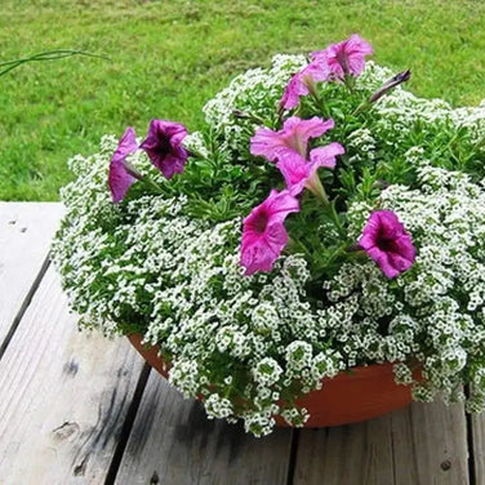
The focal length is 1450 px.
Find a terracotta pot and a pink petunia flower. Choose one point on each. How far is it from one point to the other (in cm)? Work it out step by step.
Terracotta pot: pixel (333, 394), depth ≈ 115.7 cm
Pink petunia flower: pixel (288, 138), depth ≈ 118.1 cm
Difference in the image plane ≈ 20.8 cm
Depth difference = 118.1 - 115.7 = 2.4 cm
Total distance = sqrt(difference in the image plane^2 + depth difference^2) = sqrt(20.8^2 + 2.4^2) = 20.9 cm
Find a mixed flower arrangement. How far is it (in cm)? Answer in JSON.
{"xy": [320, 236], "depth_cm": 118.6}
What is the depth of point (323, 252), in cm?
116.4
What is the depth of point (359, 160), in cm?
125.7
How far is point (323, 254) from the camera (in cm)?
116.0
